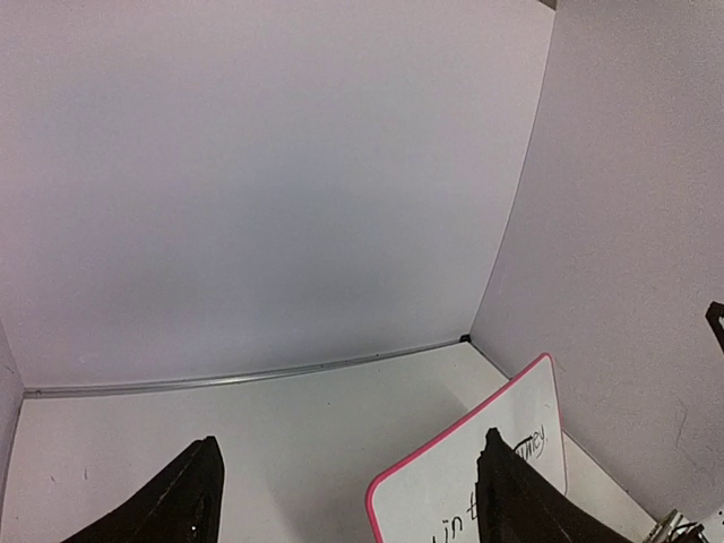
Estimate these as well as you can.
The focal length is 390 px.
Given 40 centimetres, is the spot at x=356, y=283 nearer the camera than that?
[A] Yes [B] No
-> B
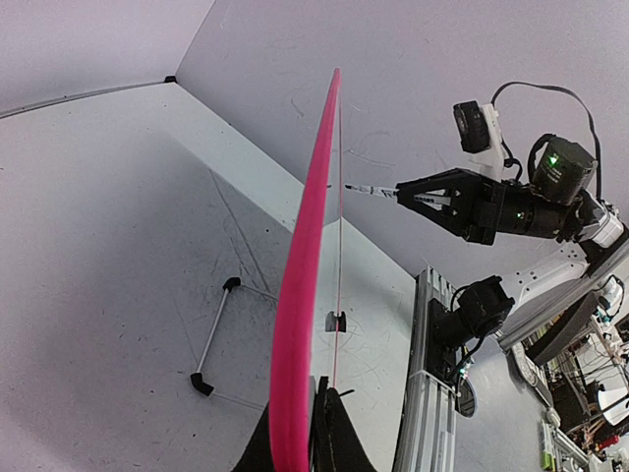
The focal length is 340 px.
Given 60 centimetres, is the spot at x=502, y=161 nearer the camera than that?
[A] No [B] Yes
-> B
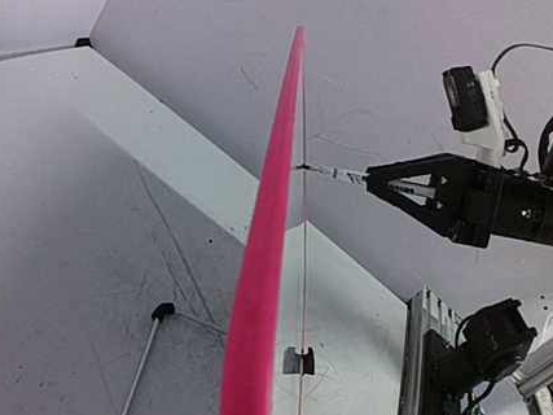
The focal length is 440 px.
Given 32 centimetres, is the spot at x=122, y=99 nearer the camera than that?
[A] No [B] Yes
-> A
